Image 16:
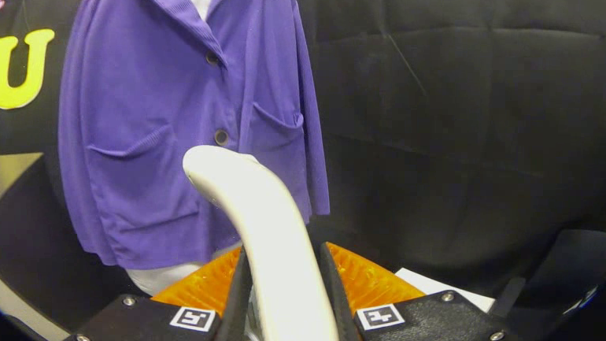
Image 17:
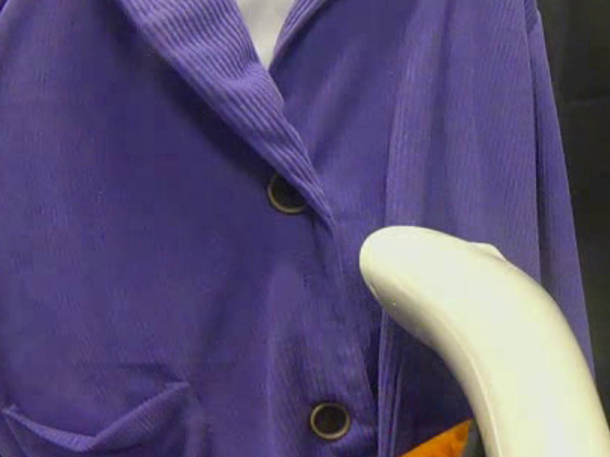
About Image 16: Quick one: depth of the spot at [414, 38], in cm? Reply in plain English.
Looks like 58 centimeters.
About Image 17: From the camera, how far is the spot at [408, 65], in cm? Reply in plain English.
About 24 centimeters from the camera.
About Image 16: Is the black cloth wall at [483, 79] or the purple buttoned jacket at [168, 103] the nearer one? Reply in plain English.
The purple buttoned jacket, by the look of it.
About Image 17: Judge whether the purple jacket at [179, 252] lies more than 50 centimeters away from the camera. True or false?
false
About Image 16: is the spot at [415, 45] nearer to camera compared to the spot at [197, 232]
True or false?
false
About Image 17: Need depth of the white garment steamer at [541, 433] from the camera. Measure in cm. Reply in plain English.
It's 10 centimeters away.
